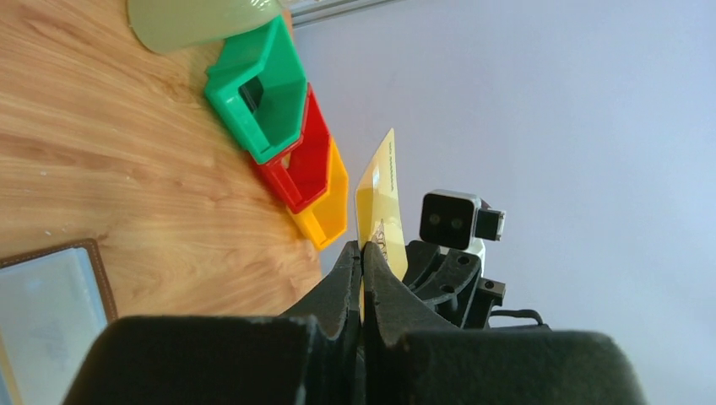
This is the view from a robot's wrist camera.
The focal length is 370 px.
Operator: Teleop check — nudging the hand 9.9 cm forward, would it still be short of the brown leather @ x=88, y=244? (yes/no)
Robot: no
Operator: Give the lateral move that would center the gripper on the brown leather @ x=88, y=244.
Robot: Probably 19.9 cm to the left.
